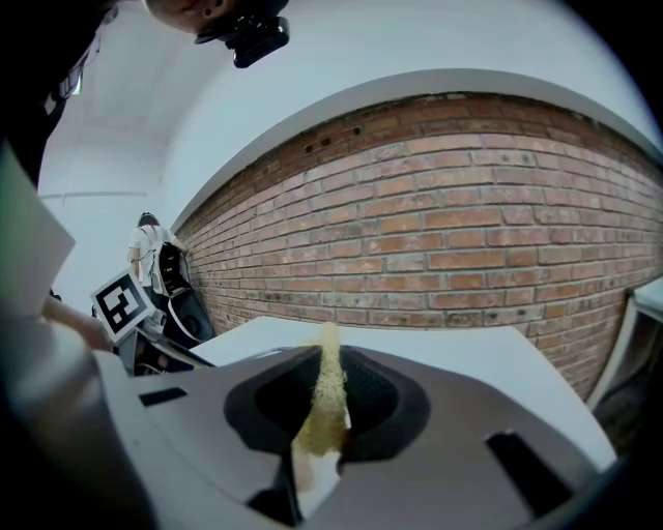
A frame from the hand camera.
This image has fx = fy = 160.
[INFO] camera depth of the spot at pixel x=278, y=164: 58.4 cm
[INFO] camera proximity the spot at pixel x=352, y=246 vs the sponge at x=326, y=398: the sponge at x=326, y=398
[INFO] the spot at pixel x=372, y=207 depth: 45.2 cm
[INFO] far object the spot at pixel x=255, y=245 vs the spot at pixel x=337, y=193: the spot at pixel x=255, y=245
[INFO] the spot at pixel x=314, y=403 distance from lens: 8.7 cm
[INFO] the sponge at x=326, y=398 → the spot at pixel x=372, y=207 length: 47.0 cm
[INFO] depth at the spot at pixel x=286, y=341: 38.5 cm
